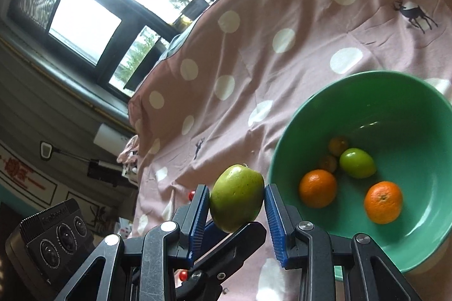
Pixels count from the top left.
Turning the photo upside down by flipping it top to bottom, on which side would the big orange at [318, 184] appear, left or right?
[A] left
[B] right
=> B
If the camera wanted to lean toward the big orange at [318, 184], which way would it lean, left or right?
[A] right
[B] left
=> A
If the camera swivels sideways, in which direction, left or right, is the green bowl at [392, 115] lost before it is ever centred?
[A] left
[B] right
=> A
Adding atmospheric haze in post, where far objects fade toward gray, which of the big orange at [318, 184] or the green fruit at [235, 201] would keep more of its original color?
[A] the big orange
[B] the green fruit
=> B
